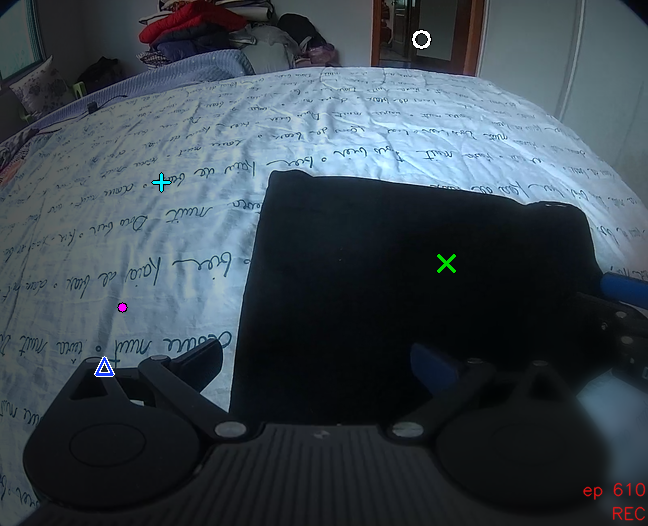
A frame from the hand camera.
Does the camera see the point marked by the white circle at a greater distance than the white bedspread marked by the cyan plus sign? Yes.
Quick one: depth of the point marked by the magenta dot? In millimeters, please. 192 mm.
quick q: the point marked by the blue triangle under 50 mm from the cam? No.
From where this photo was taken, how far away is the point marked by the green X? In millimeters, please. 180 mm.
